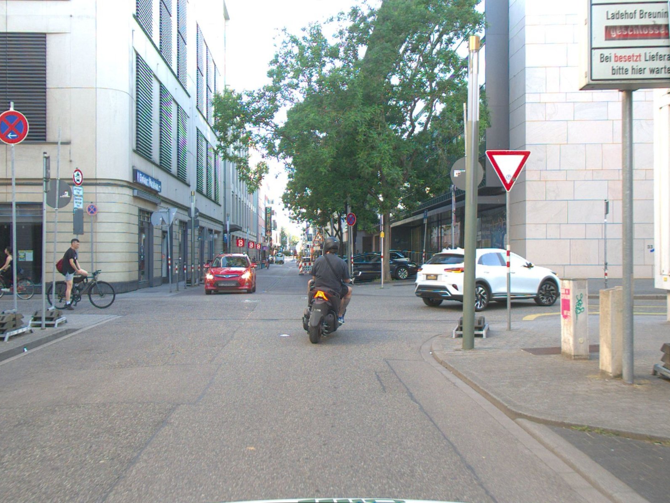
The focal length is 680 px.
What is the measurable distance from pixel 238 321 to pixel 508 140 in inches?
887

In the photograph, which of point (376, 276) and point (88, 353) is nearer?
point (88, 353)

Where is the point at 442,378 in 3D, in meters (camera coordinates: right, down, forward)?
(1.33, 1.50, 8.42)

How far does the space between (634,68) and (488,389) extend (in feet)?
11.7

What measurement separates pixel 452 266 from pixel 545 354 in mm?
7151

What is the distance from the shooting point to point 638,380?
7.44 meters

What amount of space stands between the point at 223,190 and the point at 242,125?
3270 cm

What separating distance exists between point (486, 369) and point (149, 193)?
83.5 feet

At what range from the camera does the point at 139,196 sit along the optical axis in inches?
1106

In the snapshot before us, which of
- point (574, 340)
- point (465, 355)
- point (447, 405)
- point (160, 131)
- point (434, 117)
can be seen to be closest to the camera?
point (447, 405)

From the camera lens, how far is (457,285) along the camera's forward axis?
16.6m

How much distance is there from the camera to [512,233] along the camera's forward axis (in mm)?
32878

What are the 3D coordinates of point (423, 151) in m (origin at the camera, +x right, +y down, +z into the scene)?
(4.12, -4.42, 31.42)

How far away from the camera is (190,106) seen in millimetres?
42970

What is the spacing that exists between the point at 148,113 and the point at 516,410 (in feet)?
89.6

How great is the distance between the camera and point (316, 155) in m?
28.7

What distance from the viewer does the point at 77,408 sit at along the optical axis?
6412mm

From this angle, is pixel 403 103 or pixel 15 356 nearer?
pixel 15 356

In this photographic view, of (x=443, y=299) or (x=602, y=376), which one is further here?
(x=443, y=299)

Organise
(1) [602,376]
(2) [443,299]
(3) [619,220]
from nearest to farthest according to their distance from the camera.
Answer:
1. (1) [602,376]
2. (2) [443,299]
3. (3) [619,220]

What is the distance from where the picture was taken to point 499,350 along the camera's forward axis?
10.4 meters

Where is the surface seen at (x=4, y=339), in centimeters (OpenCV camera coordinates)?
(-571, 144, 1152)

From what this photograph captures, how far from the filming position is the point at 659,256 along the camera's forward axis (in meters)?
13.2
